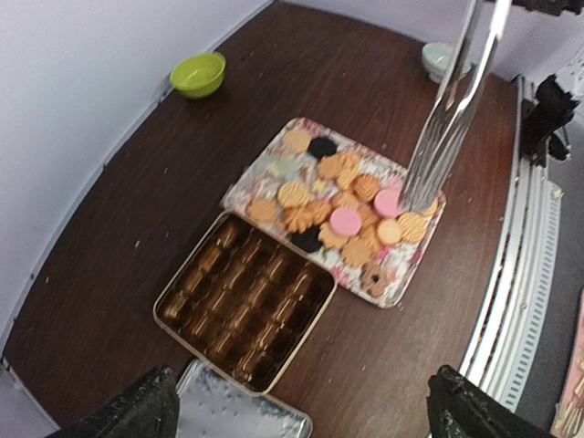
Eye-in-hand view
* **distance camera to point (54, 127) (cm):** 38.8
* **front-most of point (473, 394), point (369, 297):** point (473, 394)
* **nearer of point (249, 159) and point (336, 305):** point (336, 305)
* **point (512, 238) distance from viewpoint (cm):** 43.9
